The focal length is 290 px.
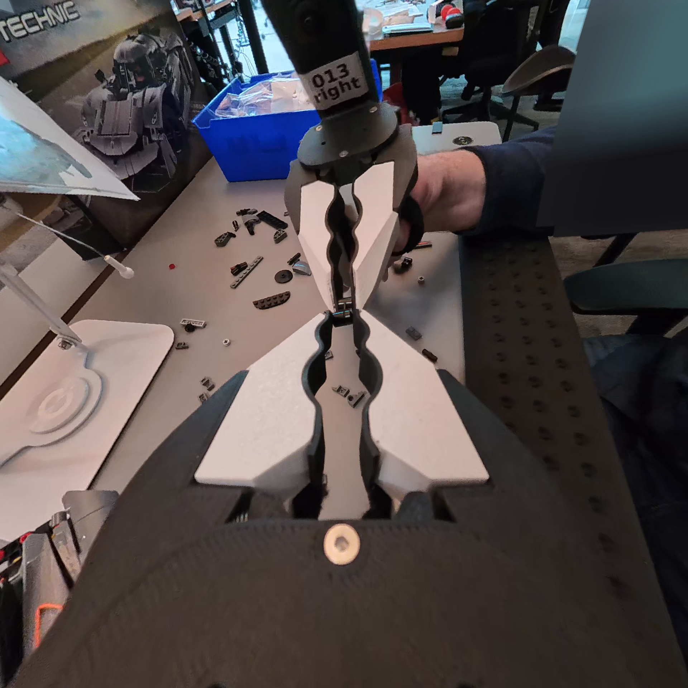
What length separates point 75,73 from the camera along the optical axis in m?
0.374

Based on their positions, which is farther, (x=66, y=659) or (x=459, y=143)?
(x=459, y=143)

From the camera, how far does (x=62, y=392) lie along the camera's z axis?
307 mm

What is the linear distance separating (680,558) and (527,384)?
0.205 m

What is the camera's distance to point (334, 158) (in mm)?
194

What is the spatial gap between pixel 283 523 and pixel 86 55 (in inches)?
24.60

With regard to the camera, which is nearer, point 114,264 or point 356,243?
point 356,243

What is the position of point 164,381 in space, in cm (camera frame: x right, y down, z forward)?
(-19.5, 4.0, 31.3)

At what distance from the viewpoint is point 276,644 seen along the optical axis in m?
0.039

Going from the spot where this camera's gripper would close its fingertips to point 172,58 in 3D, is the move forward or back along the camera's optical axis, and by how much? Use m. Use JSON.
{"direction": "forward", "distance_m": 0.354}

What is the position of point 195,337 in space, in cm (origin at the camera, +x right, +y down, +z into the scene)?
(-17.7, -0.8, 34.4)

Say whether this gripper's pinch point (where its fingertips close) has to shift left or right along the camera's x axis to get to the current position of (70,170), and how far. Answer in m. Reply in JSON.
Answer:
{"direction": "left", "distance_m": 0.241}

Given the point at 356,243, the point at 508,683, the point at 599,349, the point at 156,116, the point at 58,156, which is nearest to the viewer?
the point at 508,683

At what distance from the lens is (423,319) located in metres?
0.315

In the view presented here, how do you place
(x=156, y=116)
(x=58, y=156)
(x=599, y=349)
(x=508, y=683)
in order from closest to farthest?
(x=508, y=683), (x=58, y=156), (x=599, y=349), (x=156, y=116)

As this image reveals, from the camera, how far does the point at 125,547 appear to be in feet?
0.172

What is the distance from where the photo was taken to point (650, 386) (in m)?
0.276

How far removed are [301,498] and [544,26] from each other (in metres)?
2.210

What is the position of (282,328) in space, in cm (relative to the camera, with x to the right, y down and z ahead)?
(-7.1, -1.8, 33.4)

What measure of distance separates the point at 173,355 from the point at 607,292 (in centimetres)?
57.5

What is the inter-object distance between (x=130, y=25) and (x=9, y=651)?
708mm

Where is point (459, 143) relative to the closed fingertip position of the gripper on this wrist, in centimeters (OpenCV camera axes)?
(21.2, -35.2, 37.7)

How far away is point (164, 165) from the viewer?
514mm

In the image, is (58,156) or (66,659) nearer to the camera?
(66,659)

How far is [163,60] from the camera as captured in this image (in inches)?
19.29

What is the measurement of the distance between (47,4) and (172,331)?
410mm

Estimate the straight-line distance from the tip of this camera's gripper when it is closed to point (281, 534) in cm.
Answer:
11.3
